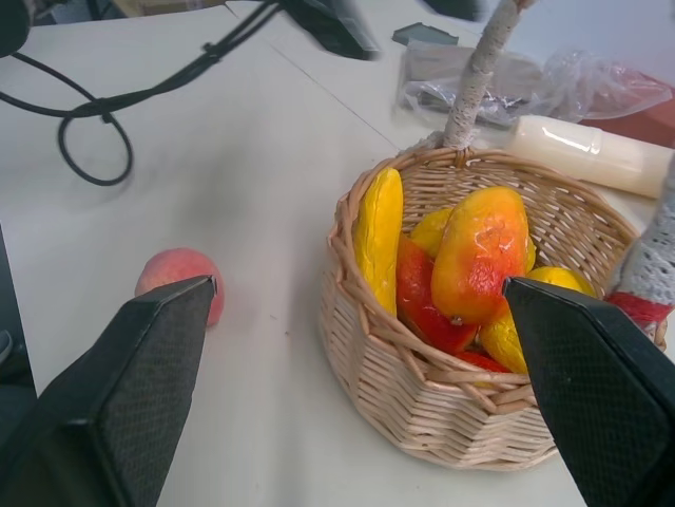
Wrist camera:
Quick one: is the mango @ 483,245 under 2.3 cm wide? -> No
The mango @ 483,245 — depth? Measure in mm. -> That's 243 mm.
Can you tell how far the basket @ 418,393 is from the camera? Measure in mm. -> Its depth is about 192 mm.
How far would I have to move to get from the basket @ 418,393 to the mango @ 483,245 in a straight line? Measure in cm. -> Around 9.8 cm.
